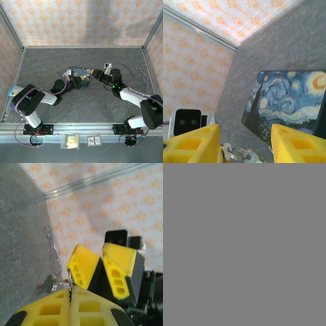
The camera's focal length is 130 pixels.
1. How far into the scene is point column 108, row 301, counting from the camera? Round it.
7 centimetres.
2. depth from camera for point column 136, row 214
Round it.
71 centimetres.
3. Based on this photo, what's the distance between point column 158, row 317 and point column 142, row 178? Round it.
71 centimetres.
